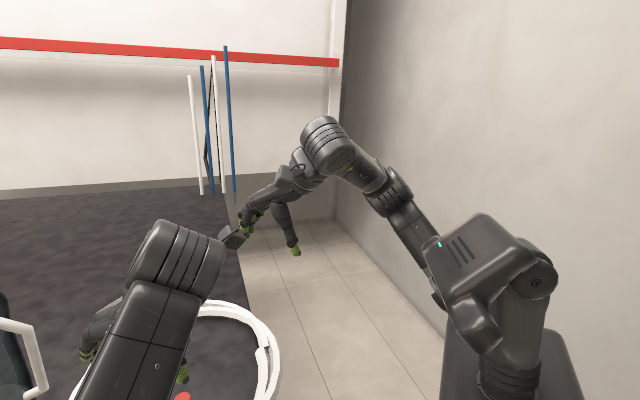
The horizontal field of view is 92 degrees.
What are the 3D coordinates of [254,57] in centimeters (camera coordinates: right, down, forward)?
(-33.5, -72.8, 158.5)

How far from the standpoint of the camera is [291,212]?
314.6 centimetres

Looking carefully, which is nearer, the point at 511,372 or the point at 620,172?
the point at 511,372

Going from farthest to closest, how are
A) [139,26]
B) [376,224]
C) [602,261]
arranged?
[376,224] > [139,26] > [602,261]

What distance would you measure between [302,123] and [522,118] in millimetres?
1153

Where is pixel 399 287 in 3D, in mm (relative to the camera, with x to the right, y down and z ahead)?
(593, 653, 2315)

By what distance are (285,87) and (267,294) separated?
1403 mm

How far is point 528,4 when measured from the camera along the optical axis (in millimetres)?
1245

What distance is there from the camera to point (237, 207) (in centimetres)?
292.1

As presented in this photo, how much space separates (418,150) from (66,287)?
1813 millimetres

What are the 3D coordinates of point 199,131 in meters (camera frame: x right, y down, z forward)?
(-0.675, -0.384, 1.737)

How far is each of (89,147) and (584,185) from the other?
7.195 ft

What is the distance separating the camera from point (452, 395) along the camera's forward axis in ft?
1.32

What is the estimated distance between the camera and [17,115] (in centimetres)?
143.7

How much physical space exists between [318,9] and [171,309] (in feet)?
6.10

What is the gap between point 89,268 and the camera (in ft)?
3.13

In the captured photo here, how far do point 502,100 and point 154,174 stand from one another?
1.81 meters

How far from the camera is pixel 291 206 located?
10.235 ft

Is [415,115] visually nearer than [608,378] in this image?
No

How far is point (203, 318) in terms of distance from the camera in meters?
0.79

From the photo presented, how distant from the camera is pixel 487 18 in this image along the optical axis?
1.42 metres

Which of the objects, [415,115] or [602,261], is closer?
[602,261]

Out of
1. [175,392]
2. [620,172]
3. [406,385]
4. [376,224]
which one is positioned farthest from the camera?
[376,224]
